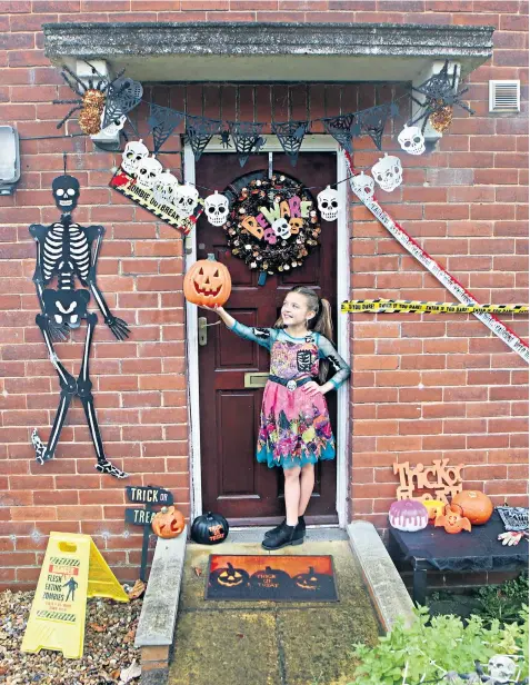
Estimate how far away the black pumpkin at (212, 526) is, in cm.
413.7
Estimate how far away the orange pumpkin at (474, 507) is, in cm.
407.8
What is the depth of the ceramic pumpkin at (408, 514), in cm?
407.0
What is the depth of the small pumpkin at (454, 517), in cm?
402.3
